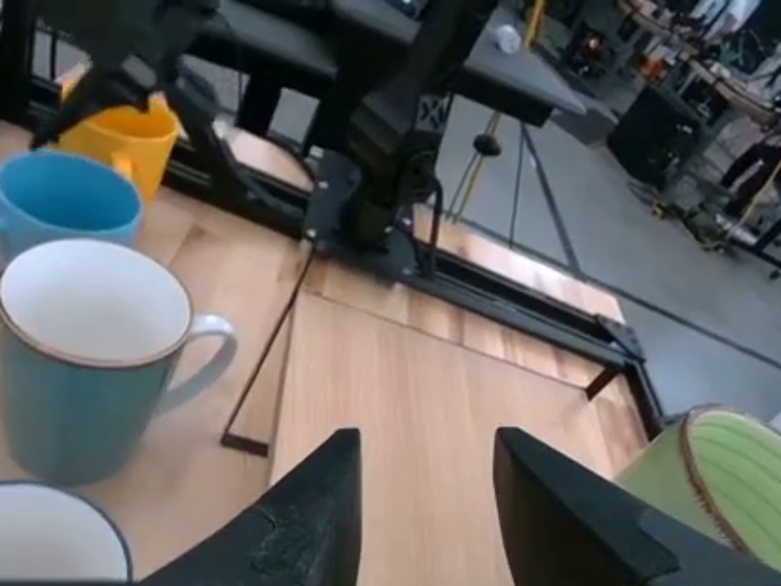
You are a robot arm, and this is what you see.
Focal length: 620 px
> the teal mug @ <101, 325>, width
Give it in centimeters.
12.1 centimeters.
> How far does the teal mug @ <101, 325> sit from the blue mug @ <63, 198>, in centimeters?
16.9 centimeters.
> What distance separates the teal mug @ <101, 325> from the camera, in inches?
12.0 inches.
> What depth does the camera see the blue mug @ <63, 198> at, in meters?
0.421 meters.
